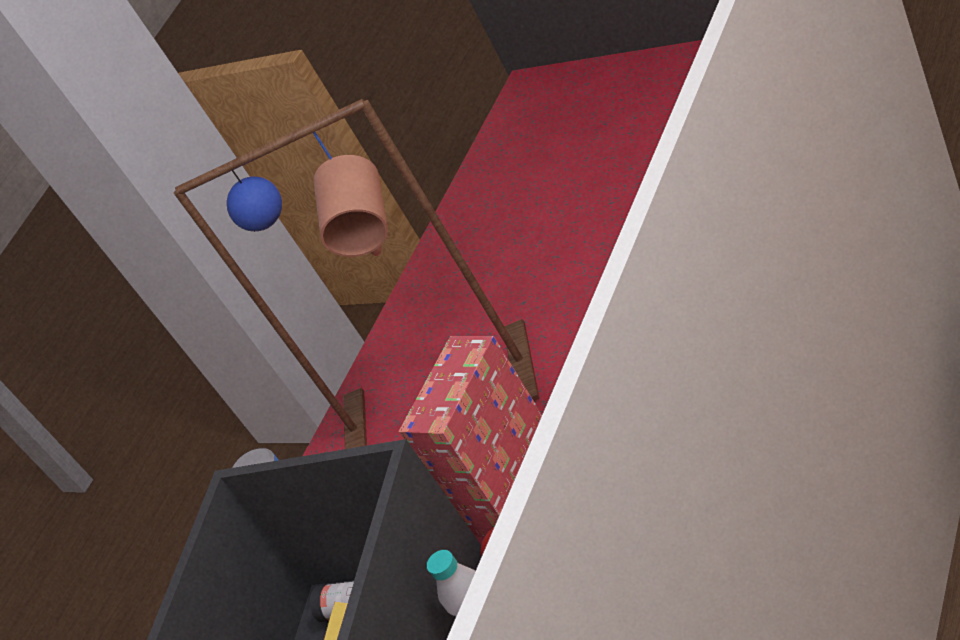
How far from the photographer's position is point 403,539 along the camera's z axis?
153.3cm

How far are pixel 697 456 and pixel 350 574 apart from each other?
1.673 feet

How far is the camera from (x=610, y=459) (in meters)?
1.32

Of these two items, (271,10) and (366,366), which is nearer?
(366,366)

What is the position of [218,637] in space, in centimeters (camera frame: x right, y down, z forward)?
(-29.5, 35.8, 161.7)

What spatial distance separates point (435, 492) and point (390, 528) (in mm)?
115

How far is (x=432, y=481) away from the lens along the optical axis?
1.61m

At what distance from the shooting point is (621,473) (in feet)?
4.40

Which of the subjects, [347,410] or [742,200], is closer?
[742,200]

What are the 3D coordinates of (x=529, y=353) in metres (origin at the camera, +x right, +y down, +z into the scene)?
(0.067, 0.045, 1.928)

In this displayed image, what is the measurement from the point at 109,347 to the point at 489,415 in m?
2.39

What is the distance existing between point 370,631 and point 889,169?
1076mm

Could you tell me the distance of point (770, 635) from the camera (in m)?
1.62

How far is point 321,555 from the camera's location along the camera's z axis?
1750 mm

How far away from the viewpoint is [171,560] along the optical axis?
10.114ft

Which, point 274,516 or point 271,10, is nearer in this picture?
point 274,516

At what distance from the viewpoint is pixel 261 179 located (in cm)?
172.1
